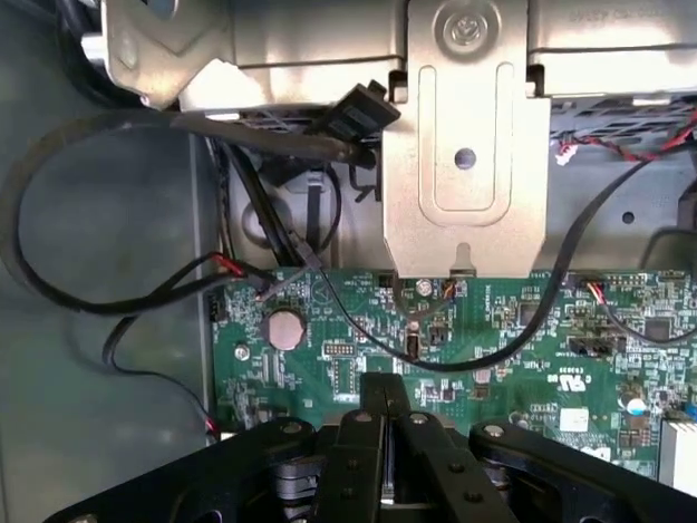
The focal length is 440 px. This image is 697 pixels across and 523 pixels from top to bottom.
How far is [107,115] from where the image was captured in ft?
0.377

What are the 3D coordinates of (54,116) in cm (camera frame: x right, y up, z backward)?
(-9.2, 4.5, -13.6)

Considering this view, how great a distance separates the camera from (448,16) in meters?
0.128

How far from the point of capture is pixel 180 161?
208 mm

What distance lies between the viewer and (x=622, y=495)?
3.03 inches

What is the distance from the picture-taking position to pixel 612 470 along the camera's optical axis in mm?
86

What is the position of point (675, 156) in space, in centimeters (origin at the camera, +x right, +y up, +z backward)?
(15.9, 5.1, -21.2)

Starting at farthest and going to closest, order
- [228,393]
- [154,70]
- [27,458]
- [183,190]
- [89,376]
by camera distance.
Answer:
[228,393]
[183,190]
[89,376]
[27,458]
[154,70]

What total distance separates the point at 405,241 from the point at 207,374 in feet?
0.495

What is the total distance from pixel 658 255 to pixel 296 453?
21.1 cm

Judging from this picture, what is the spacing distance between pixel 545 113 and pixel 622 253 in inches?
5.06

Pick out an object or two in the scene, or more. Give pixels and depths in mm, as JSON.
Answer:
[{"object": "metal bracket", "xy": [466, 161], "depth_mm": 132}]

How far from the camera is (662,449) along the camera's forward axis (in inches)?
8.34

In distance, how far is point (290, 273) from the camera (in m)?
0.227

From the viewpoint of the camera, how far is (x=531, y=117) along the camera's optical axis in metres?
0.128

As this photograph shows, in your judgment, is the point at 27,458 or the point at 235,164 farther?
the point at 235,164

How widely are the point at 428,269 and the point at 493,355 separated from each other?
9.6cm

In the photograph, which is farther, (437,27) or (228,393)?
(228,393)
